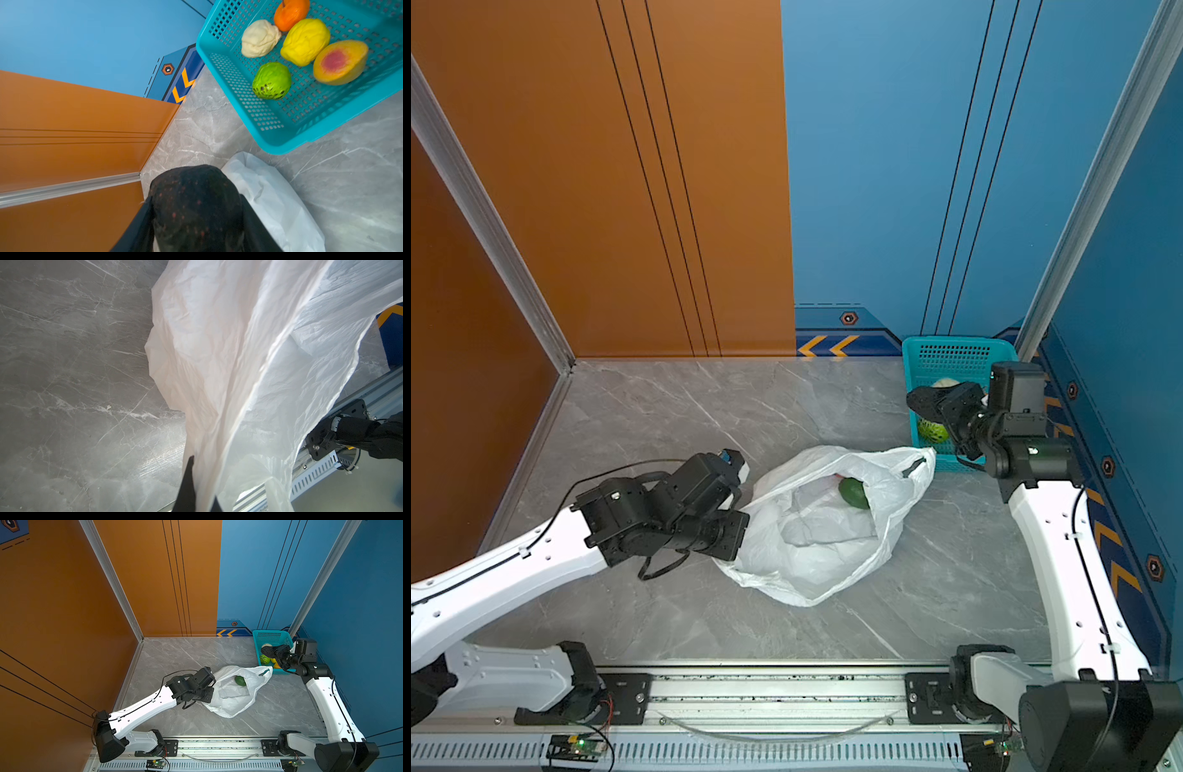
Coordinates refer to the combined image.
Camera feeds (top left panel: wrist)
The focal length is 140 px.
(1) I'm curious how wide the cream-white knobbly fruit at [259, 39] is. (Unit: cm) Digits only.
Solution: 7.4
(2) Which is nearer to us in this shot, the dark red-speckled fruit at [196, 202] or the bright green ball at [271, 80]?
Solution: dark red-speckled fruit
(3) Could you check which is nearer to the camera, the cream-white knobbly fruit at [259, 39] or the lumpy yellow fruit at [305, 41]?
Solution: lumpy yellow fruit
